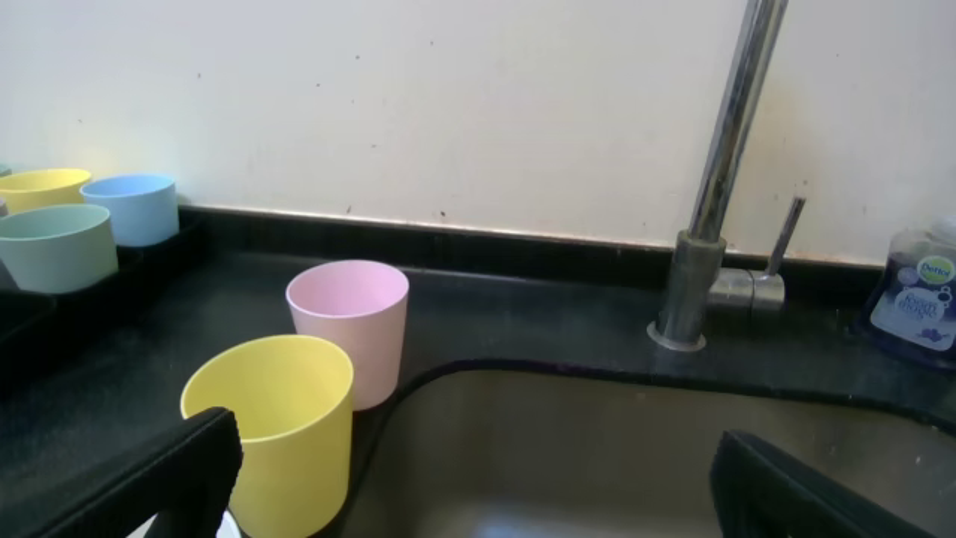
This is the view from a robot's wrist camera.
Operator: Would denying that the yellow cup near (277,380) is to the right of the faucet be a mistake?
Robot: No.
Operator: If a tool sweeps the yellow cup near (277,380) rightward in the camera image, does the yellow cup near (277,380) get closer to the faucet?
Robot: Yes.
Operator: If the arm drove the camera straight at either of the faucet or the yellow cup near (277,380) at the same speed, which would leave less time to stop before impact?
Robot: The yellow cup.
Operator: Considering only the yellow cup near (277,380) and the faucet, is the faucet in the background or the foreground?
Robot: The background.
